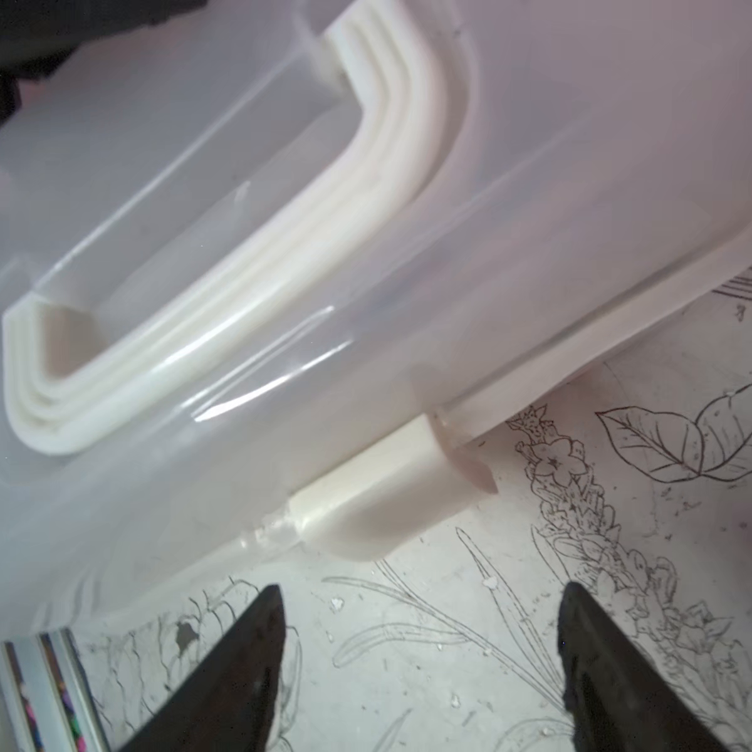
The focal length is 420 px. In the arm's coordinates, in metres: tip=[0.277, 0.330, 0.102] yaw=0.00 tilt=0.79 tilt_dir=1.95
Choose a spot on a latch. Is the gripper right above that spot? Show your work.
Latch: at (389, 494)
Spot straight below the gripper: (500, 554)
Gap right in the image ≈ -0.012 m
Gap up in the image ≈ 0.023 m
Image right, in the arm's axes = (cos(yaw), sin(yaw)) = (cos(0.00), sin(0.00)) = (1.000, 0.000)
Image up, in the arm's axes = (-sin(yaw), cos(yaw)) = (0.000, 1.000)
Move = gap right × image right + gap up × image up = -0.012 × (1.000, 0.000) + 0.023 × (0.000, 1.000) = (-0.012, 0.023) m
Goal = tip + move = (0.277, 0.330) + (-0.012, 0.023) = (0.265, 0.353) m
Distance to move = √((-0.012)² + 0.023²) = 0.026 m
Lined up (within 0.02 m)? 0.026 ≥ 0.02, so no
